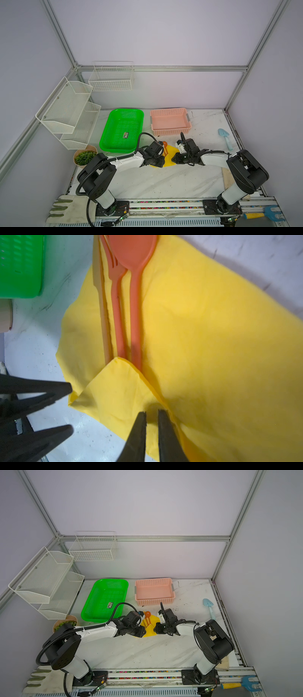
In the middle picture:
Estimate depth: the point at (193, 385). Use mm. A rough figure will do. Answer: 80
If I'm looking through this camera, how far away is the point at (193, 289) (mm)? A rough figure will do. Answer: 74
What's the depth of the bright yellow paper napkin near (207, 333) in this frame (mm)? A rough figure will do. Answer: 72
